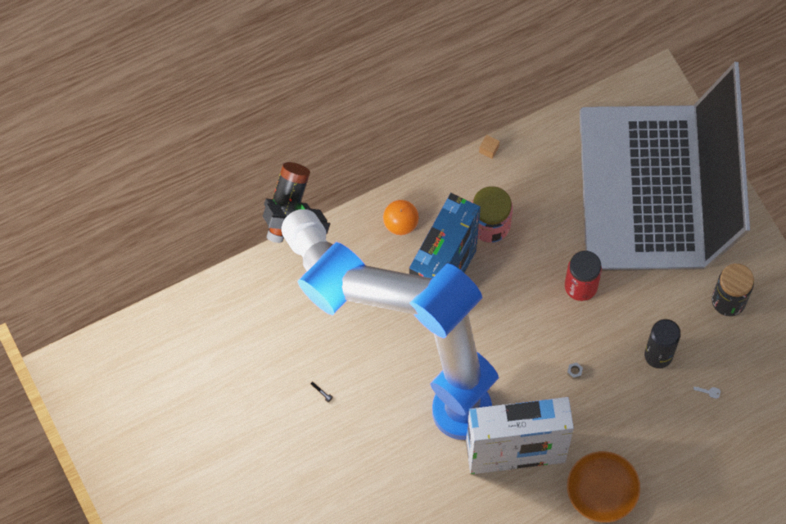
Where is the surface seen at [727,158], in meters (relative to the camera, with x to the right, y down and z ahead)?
(0.607, -0.188, 4.438)

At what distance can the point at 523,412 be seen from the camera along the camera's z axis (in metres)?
4.196

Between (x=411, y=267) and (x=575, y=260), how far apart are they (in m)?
0.322

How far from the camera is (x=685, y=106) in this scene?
4621mm

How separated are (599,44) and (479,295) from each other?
5.181 feet

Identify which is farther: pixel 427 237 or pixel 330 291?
pixel 427 237

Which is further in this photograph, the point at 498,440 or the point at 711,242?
the point at 711,242

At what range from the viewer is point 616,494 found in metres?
4.370

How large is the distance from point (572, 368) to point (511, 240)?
0.271m

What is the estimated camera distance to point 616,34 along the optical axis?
5407mm

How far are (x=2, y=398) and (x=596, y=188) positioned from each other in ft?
4.548

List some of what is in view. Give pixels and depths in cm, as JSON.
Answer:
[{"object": "jar", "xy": [733, 290], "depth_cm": 437.7}]

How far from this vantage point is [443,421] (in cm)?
438.4

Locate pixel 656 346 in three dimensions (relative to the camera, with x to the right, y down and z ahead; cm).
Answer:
(46.8, 15.1, 434.9)

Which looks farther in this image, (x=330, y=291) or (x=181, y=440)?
(x=181, y=440)

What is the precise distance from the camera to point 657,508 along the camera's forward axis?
14.322 ft

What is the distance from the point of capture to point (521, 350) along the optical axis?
4.467 metres

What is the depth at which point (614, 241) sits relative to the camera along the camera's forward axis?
178.24 inches
